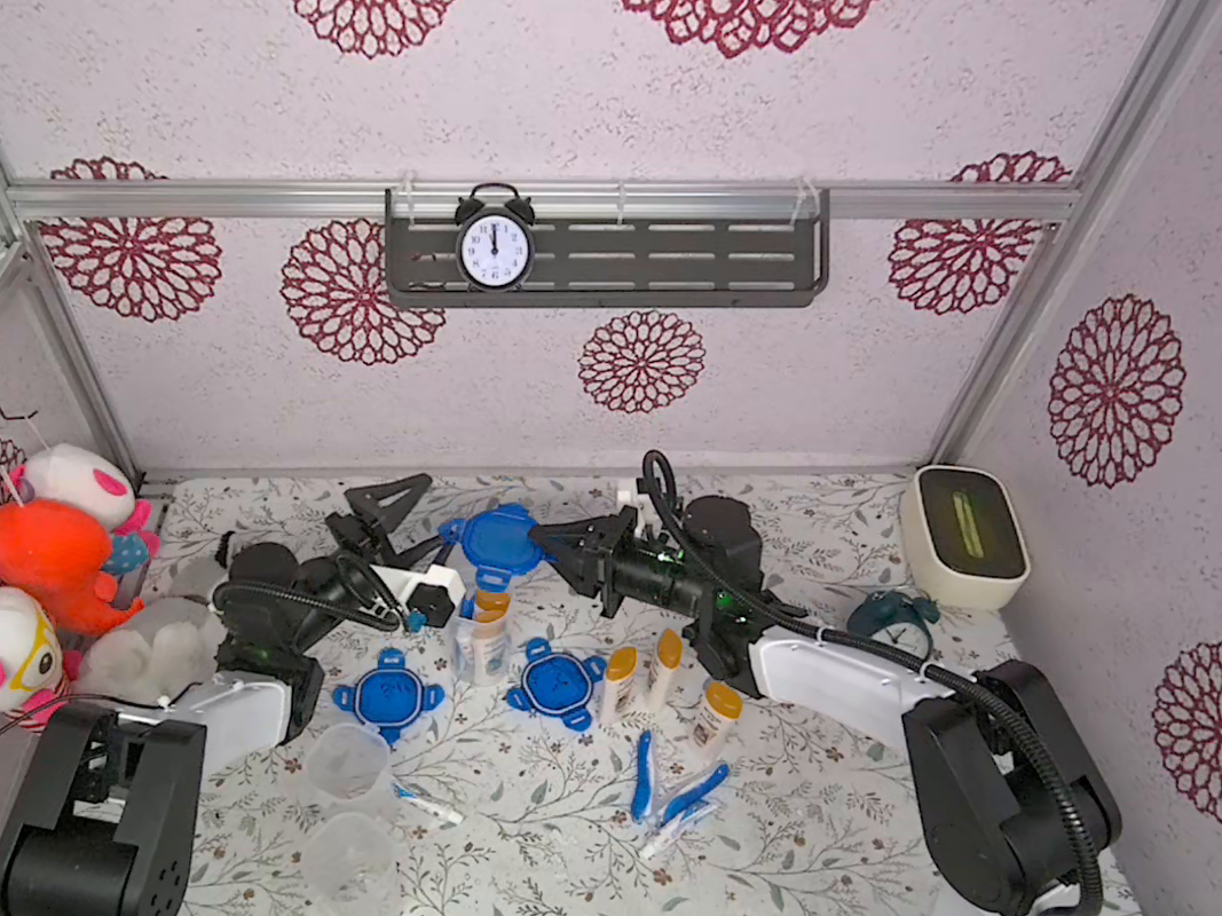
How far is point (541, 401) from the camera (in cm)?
120.8
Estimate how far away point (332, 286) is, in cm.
105.5
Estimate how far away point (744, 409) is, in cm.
121.8
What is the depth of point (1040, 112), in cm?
89.9
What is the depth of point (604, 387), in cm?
118.6
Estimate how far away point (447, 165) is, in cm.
93.3
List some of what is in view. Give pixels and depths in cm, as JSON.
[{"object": "lower middle blue lid", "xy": [560, 685], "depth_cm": 102.0}, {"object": "left blue container lid", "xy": [392, 697], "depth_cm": 101.2}, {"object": "black alarm clock on shelf", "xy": [496, 222], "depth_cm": 91.0}]
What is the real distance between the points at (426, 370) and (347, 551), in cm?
44.2
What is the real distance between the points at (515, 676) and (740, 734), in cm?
26.8
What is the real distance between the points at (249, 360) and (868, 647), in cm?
85.9
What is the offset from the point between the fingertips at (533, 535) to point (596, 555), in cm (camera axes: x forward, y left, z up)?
-8.0, -5.4, -2.1
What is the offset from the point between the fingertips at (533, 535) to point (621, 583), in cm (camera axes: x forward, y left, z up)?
-6.2, -8.0, -4.6
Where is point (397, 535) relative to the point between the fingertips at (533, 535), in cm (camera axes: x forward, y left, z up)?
-8.7, 12.6, -0.2
